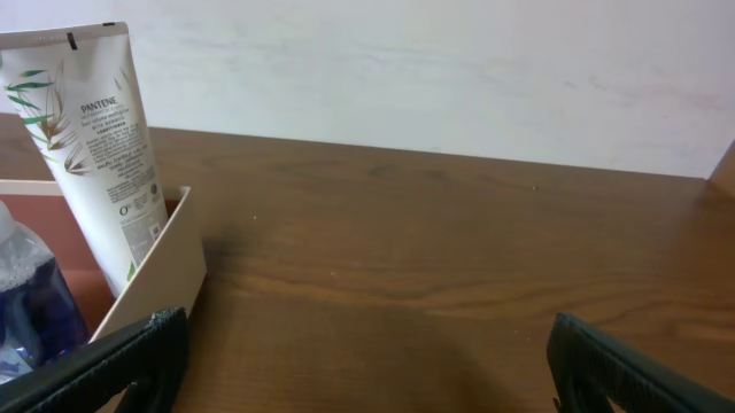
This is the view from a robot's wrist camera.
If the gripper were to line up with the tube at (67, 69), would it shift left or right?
left

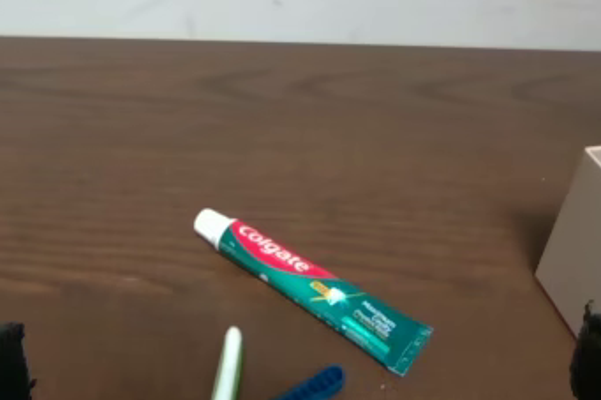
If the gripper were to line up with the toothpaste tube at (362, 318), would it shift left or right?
right

